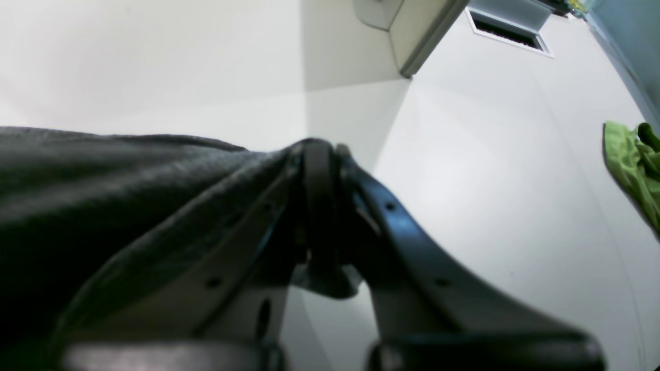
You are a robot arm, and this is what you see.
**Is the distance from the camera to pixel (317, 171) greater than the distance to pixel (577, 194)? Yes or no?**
no

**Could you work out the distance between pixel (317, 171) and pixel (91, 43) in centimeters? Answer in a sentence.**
distance from pixel (317, 171) to pixel (91, 43) is roughly 33.7 centimetres

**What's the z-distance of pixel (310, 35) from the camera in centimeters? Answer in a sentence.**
In camera coordinates, pixel (310, 35) has a depth of 41.1 centimetres.

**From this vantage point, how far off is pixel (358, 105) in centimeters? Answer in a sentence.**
Pixel (358, 105) sits 37.9 centimetres from the camera.

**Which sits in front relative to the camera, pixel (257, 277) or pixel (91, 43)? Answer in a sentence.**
Of pixel (257, 277) and pixel (91, 43), the shallower in depth is pixel (257, 277).

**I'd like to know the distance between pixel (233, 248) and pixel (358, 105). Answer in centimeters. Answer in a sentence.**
The estimated distance from pixel (358, 105) to pixel (233, 248) is 34.0 centimetres.

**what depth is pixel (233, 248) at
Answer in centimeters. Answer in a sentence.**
In this image, the depth of pixel (233, 248) is roughly 6.8 centimetres.

